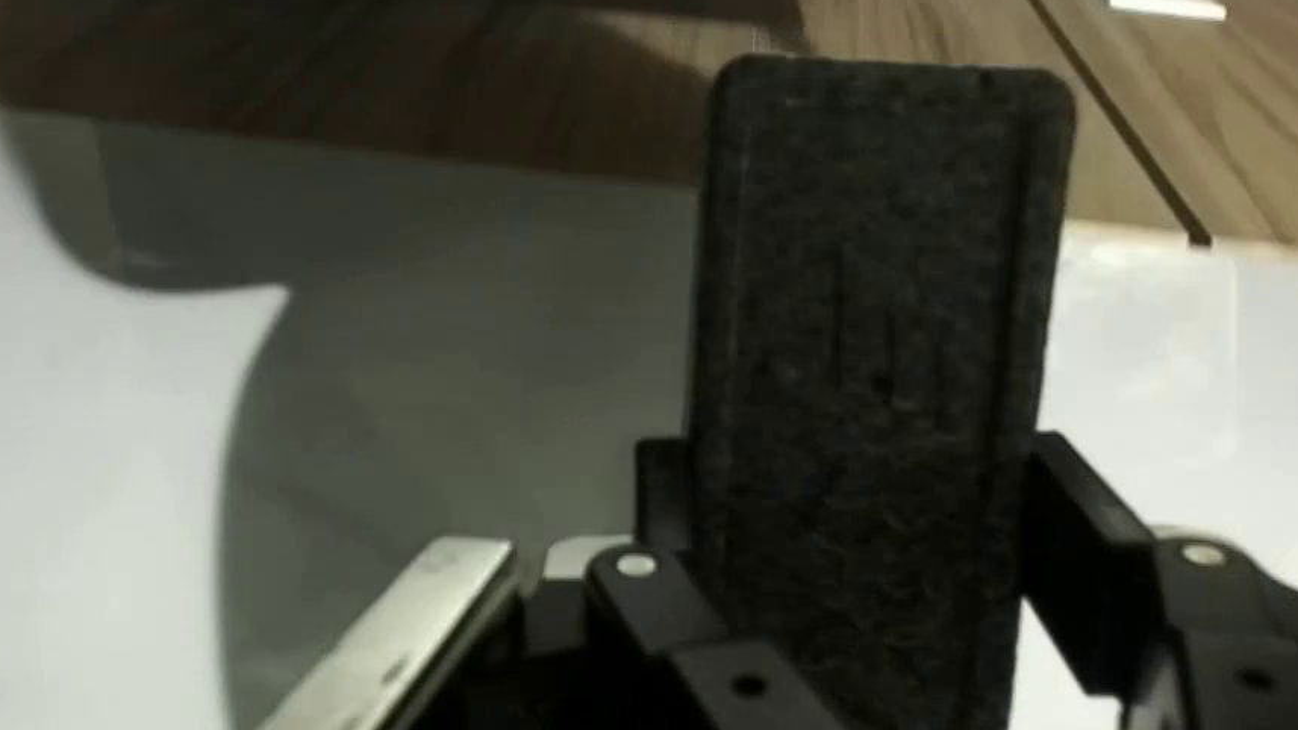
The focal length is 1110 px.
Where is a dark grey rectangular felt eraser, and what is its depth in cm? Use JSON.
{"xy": [876, 300], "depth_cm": 15.4}
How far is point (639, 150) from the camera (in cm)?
53.0
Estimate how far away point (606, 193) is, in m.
0.490
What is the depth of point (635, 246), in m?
0.455
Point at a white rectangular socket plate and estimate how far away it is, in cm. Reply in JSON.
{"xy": [1186, 0], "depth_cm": 81.0}
